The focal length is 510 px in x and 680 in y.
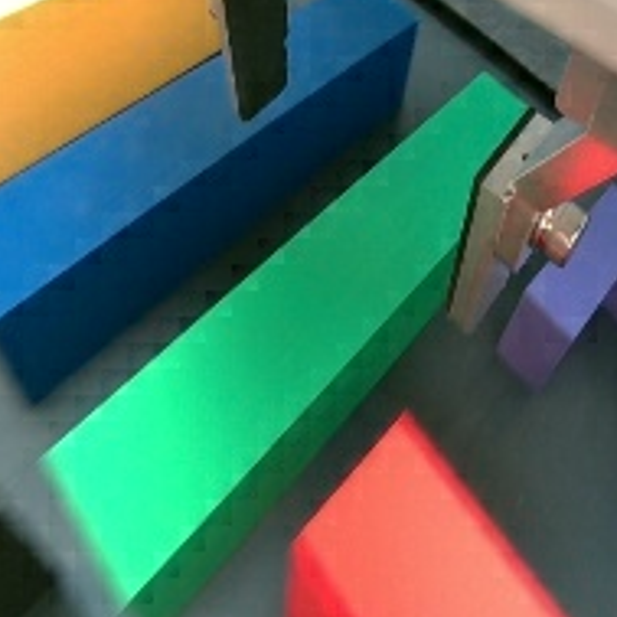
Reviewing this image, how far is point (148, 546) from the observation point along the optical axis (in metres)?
0.12

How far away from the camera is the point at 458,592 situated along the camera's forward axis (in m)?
0.09

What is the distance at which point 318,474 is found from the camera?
171 millimetres

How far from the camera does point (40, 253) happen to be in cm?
15.6

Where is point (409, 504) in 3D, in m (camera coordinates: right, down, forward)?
(0.020, 0.029, 0.099)

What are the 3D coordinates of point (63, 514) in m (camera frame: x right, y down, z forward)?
(-0.075, 0.047, 0.160)

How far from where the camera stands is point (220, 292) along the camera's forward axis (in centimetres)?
20.0

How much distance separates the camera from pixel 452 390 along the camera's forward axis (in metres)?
0.19

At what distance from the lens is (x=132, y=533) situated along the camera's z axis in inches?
4.85

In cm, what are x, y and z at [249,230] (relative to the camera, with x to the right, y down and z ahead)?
(-2.5, -2.5, 21.5)

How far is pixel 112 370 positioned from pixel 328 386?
8.3cm

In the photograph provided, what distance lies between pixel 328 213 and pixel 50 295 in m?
0.09

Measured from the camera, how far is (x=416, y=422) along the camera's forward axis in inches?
7.17

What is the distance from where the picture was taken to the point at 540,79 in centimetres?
26.7

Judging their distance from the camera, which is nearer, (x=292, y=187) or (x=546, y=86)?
(x=292, y=187)

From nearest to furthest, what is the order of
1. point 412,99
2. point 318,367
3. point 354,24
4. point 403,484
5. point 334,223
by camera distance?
point 403,484 → point 318,367 → point 334,223 → point 354,24 → point 412,99

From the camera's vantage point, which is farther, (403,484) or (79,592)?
(79,592)

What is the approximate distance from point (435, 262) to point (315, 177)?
0.269 feet

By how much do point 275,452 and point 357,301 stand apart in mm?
43

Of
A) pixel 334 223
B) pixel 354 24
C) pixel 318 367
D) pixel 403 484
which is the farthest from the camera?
pixel 354 24

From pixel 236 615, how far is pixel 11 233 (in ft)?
0.36

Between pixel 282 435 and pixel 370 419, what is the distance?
53mm
